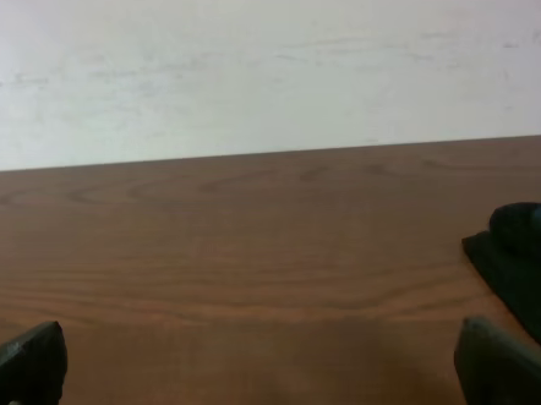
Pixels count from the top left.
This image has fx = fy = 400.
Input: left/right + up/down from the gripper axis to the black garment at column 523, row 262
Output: 22.0 cm right, 10.6 cm down
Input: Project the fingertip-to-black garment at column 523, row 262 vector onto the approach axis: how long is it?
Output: around 20.9 cm
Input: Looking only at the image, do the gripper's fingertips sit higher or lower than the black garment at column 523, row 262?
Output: lower
